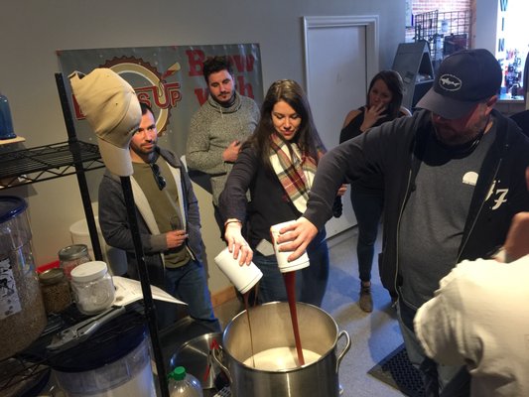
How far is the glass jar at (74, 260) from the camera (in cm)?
122.7
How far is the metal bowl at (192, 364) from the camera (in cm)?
197.1
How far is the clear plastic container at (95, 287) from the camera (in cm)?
110.5
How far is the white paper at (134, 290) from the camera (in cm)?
119.8
